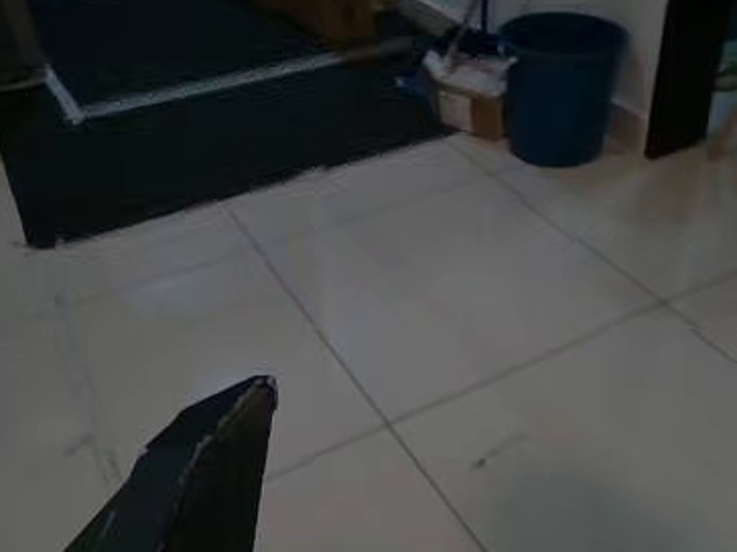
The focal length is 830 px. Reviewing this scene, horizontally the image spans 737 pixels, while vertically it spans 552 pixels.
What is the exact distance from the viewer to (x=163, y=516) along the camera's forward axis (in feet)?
0.26

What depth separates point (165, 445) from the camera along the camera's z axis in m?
0.09

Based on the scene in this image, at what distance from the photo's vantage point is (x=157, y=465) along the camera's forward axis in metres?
0.09

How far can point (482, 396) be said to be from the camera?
4.108 ft

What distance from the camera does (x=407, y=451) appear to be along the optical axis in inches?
46.43

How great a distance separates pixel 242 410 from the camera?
0.10 m

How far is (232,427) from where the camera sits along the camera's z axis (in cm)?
9.8

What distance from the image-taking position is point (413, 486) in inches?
44.49
